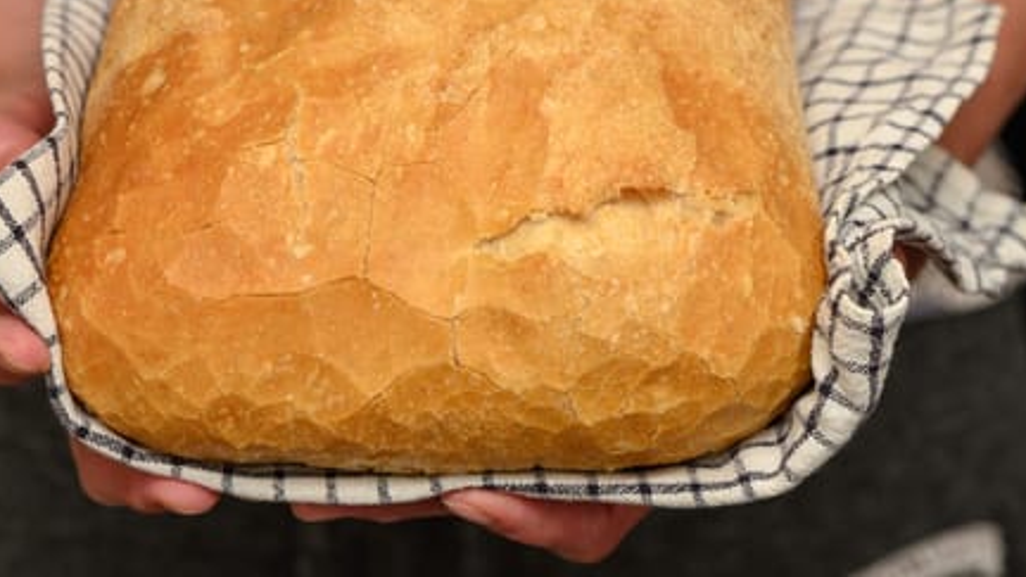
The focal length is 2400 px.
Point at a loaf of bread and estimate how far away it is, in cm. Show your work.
Pixel: (442, 167)
Edges: (65, 217), (799, 117)
Span in pixels = √((799 - 65)² + (217 - 117)²) = 741 px
Real span ≈ 21.6 cm
Distance from the camera = focal length · real span / span in pixels = 2400 · 21.6 / 741 = 70.0 cm
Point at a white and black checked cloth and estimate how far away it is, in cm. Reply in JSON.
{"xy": [863, 193], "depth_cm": 72.0}
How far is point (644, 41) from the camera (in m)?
0.710
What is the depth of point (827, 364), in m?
0.698
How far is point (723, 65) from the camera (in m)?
0.717
